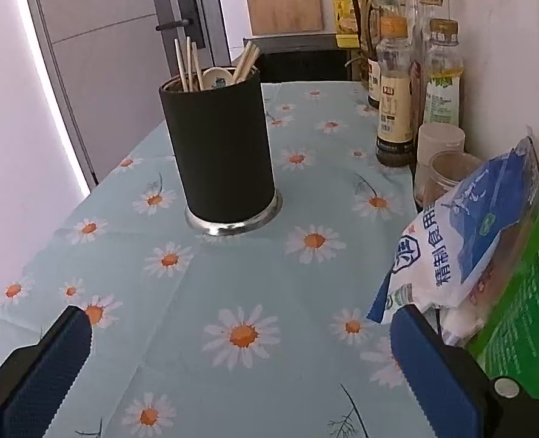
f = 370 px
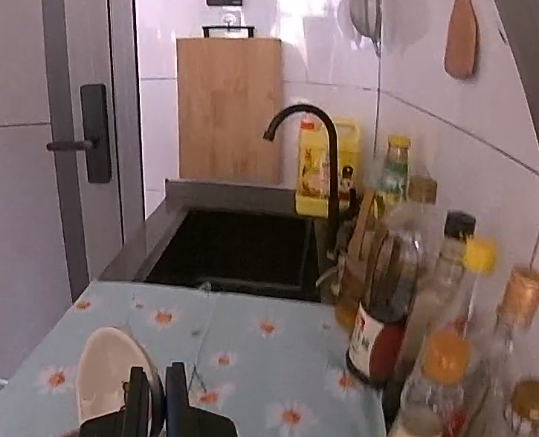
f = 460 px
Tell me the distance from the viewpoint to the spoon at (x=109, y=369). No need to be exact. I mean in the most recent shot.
Roughly 13 cm

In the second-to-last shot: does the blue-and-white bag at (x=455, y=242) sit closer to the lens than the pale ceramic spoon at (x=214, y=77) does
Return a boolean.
True

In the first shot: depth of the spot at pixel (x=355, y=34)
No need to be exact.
Roughly 110 cm

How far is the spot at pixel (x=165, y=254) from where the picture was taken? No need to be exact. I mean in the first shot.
Roughly 40 cm

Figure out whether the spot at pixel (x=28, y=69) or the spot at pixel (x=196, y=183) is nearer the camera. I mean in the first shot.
The spot at pixel (x=196, y=183)

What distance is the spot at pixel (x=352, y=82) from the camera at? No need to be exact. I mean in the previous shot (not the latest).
Roughly 81 cm

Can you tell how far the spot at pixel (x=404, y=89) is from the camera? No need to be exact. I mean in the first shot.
Roughly 43 cm

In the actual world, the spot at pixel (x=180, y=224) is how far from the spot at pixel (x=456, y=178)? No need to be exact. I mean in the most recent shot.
Roughly 65 cm

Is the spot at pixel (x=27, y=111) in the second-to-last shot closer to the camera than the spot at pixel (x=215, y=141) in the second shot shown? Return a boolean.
False

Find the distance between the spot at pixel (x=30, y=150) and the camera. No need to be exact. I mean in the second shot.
Roughly 120 cm

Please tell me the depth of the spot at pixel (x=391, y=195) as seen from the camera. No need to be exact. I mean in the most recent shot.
Roughly 63 cm

